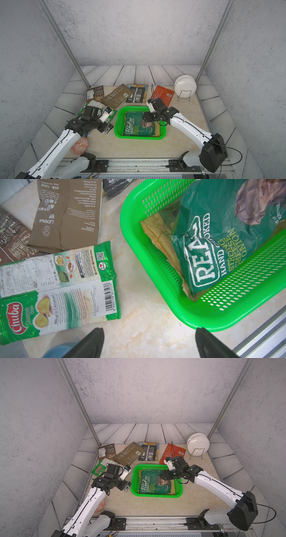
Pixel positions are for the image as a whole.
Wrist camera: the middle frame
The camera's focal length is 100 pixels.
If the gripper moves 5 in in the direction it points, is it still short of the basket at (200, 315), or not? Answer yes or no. No
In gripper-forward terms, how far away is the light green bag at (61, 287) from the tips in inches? Around 5.5 in
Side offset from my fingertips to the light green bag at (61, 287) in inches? 8.0 in to the left
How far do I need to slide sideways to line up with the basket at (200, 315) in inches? 3.4 in to the right
